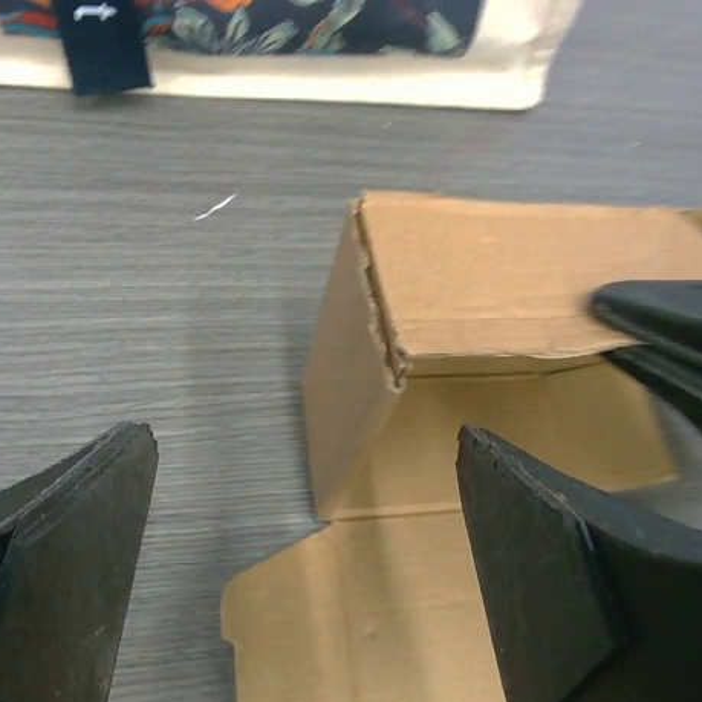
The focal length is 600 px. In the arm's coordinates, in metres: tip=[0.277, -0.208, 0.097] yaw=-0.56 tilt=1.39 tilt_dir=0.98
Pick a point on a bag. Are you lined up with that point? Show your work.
Bag: pixel (381, 52)
Going straight down, the gripper lands at: (266, 528)
Error right in the picture ~ 0.044 m
Error up in the picture ~ 0.235 m
Picture right, in the arm's axes = (cos(yaw), sin(yaw)) = (cos(-0.56), sin(-0.56)) = (0.847, -0.531)
Picture up, in the arm's axes = (-sin(yaw), cos(yaw)) = (0.531, 0.847)
Move = error right * picture right + error up * picture up = 0.044 * (0.847, -0.531) + 0.235 * (0.531, 0.847) = (0.162, 0.176) m
Target = tip + move = (0.277, -0.208) + (0.162, 0.176) = (0.439, -0.032) m
Distance to move = sqrt(0.162**2 + 0.176**2) = 0.239 m
Lined up (within 0.02 m)? 0.239 >= 0.02, so no
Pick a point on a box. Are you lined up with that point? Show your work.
Box: pixel (456, 325)
Going straight down, the gripper lands at: (266, 528)
Error right in the picture ~ 0.031 m
Error up in the picture ~ 0.023 m
Picture right, in the arm's axes = (cos(yaw), sin(yaw)) = (cos(-0.56), sin(-0.56)) = (0.847, -0.531)
Picture up, in the arm's axes = (-sin(yaw), cos(yaw)) = (0.531, 0.847)
Move = error right * picture right + error up * picture up = 0.031 * (0.847, -0.531) + 0.023 * (0.531, 0.847) = (0.038, 0.003) m
Target = tip + move = (0.277, -0.208) + (0.038, 0.003) = (0.315, -0.205) m
Distance to move = sqrt(0.038**2 + 0.003**2) = 0.038 m
Lined up (within 0.02 m)? 0.038 >= 0.02, so no
